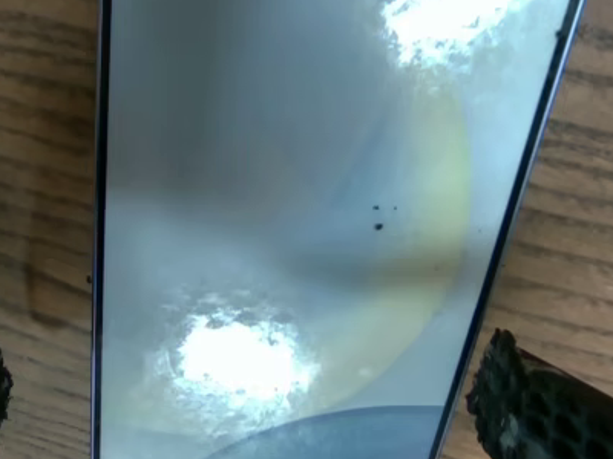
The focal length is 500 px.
Could you tell me the side and height adjustment to line the gripper up with the phone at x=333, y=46 in centimeters? Tell me briefly.
=> It needs 1 centimetre right and 6 centimetres up.
Could you estimate how far the phone is from the camera in centimeters? Tell me briefly.
=> About 8 centimetres.
